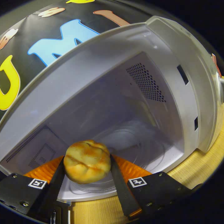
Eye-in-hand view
Report the depth value at the golden-brown bread roll located at (87,161). [cm] Return JSON. -> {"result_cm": 10.3}
Report the depth value at the spot at (162,118). [cm] Return JSON. -> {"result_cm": 14.9}
Report the depth value at the spot at (53,183). [cm] Return JSON. -> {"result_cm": 5.8}
Report the depth value at the spot at (169,143). [cm] Return JSON. -> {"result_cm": 15.8}
Report the depth value at the spot at (79,112). [cm] Return JSON. -> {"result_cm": 27.7}
Report the depth value at the spot at (71,41). [cm] Return JSON. -> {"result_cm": 32.4}
